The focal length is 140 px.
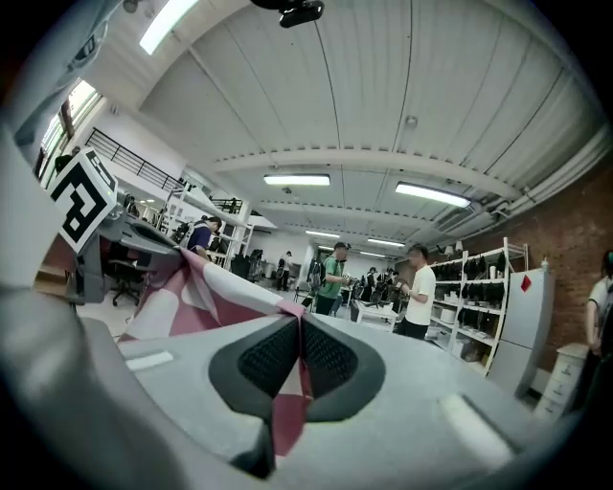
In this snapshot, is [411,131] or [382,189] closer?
[411,131]

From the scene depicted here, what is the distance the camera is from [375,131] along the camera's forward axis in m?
1.368

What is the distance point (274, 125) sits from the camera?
63.42 inches

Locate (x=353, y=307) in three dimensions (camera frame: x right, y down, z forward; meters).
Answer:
(0.804, 1.103, 2.177)

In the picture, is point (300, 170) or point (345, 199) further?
point (345, 199)

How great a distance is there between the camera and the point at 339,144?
1733mm

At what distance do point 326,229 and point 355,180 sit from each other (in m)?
2.525

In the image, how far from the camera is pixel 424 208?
2.475 meters

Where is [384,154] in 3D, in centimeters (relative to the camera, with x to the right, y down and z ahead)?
(104.9, -113.9, 159.2)

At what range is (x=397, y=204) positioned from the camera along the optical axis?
2712 mm

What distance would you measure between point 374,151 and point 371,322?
246.3 cm

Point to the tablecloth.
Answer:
(207,293)

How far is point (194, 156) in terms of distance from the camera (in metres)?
2.449

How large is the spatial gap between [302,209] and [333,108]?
2715 millimetres

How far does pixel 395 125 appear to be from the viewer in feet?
3.942

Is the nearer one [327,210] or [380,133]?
[380,133]

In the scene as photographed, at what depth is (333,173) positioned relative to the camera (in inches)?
93.78

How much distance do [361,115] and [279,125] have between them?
1.048m
